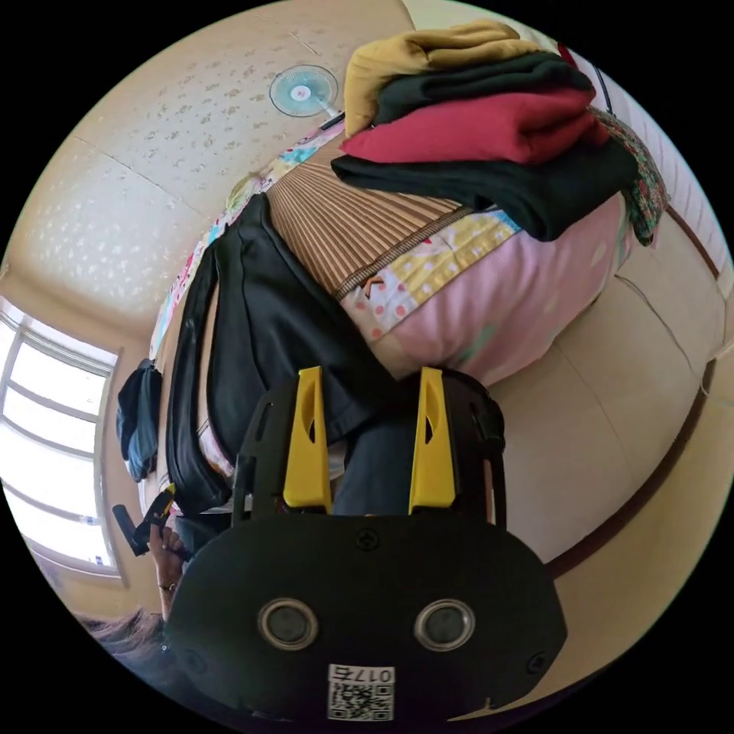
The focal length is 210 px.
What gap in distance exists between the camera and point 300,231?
1.086ft

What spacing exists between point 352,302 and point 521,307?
190 millimetres

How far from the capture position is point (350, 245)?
0.249m

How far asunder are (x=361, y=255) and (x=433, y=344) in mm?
136

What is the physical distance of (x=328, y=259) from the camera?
26.1 cm

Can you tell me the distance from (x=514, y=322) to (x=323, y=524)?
0.875ft

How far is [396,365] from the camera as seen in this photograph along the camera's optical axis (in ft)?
0.693

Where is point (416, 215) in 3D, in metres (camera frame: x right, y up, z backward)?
(0.061, 0.192, -0.212)

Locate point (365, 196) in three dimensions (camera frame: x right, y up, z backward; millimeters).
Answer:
(-1, 292, -278)

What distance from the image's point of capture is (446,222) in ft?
0.619

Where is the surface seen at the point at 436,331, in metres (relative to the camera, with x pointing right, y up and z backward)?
(0.068, 0.042, -0.195)

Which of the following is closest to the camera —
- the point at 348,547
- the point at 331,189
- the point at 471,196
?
the point at 348,547

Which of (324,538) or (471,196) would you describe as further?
(471,196)

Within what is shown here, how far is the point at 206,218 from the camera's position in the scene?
96.9cm

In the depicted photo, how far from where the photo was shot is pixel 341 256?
0.250 metres

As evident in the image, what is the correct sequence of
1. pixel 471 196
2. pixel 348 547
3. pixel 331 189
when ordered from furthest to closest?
pixel 331 189
pixel 471 196
pixel 348 547

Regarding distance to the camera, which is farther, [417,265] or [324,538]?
[417,265]

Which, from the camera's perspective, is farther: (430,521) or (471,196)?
(471,196)

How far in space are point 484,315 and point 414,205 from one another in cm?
17.1

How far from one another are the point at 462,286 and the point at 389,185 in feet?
0.767

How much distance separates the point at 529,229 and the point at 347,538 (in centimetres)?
26.3

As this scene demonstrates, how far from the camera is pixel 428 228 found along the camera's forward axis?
0.198 m

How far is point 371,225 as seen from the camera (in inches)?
9.59
